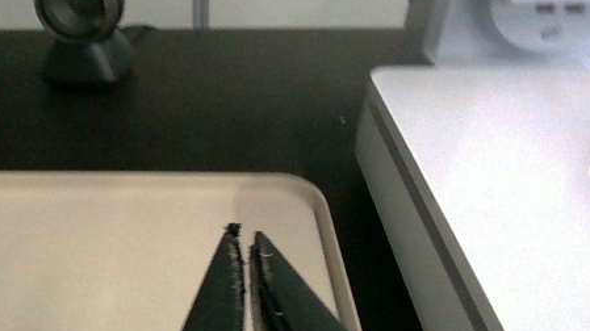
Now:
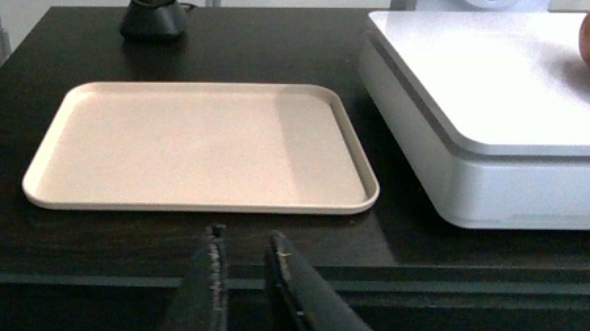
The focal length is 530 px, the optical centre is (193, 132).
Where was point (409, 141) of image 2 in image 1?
[430, 327]
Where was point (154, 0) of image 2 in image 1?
[82, 35]
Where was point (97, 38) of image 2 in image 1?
[14, 83]
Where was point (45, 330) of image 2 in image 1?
out of view
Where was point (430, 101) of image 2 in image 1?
[471, 296]
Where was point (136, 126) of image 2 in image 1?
[23, 254]
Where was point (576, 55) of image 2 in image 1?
out of view
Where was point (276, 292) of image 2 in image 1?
on the gripper
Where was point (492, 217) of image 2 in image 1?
out of view
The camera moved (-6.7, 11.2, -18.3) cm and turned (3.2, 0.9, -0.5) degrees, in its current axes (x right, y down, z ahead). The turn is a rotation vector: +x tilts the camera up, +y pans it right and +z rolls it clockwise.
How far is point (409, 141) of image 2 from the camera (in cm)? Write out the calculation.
In image 1: (430, 327)
Lens distortion: small
With the camera's turn undone = (430, 327) rotated by (-3.2, -0.9, 0.5) degrees = (423, 362)
Disparity in y = 362 - 141 = 221 px
Pixels from centre = 362 - 132 = 230 px
Depth = (focal length * move down - pixels from centre * move ahead) / disparity = (530 * 11.2 - 230 * (-18.3)) / 221 = (5936 - (-4209)) / 221 = 10145 / 221 = 45.9 cm
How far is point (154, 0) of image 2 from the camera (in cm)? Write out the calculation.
In image 1: (82, 35)
Lens distortion: small
With the camera's turn undone = (82, 35) rotated by (-3.2, -0.9, 0.5) degrees = (75, 64)
Disparity in x = 75 - 154 = -79 px
Pixels from centre = 75 - 193 = -118 px
Depth = (focal length * move right - pixels from centre * move ahead) / disparity = (530 * (-6.7) - (-118) * (-18.3)) / (-79) = (-3551 - 2159.4) / (-79) = -5710.4 / (-79) = 72.3 cm
